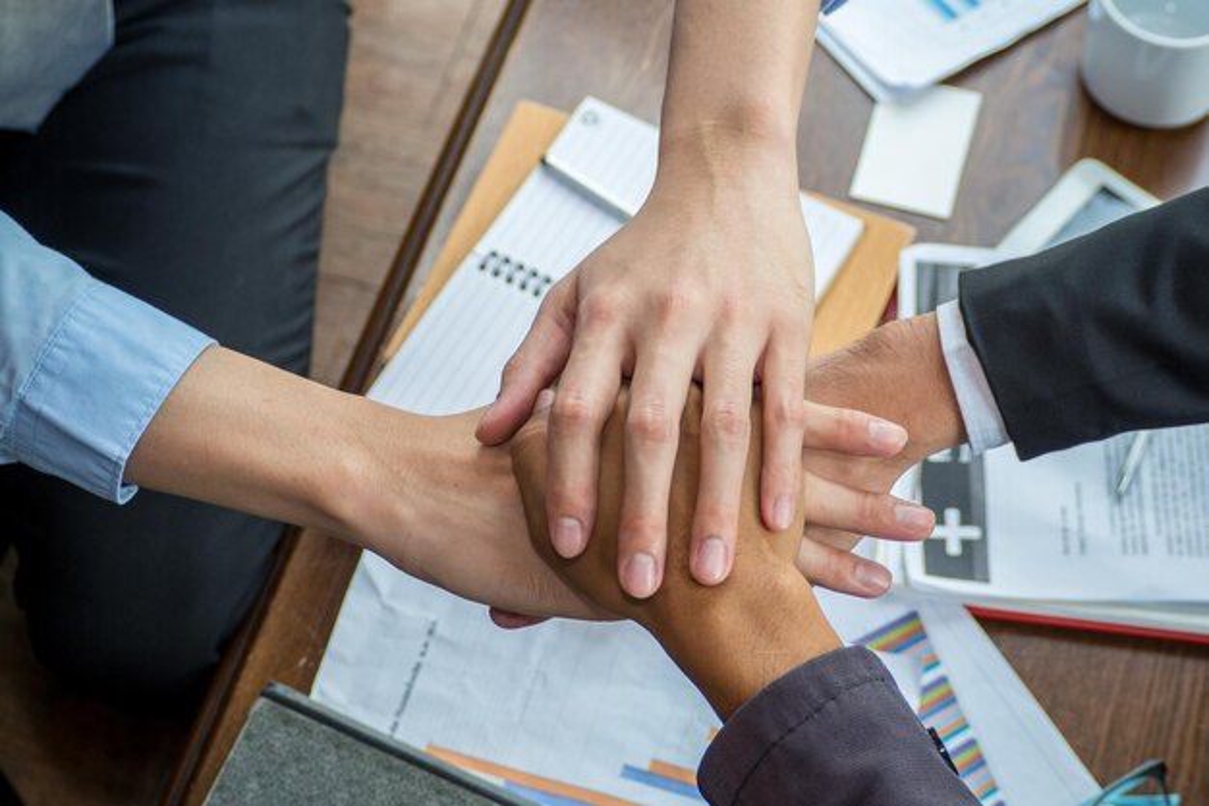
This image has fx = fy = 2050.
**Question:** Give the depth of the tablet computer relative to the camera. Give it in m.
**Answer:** 1.30

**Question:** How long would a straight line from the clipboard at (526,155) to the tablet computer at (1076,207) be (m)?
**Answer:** 0.35

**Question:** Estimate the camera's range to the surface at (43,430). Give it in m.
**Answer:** 1.23

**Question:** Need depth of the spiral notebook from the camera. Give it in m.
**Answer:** 1.32

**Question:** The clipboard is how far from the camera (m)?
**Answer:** 1.35

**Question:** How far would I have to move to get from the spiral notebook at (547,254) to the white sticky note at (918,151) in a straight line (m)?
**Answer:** 0.25

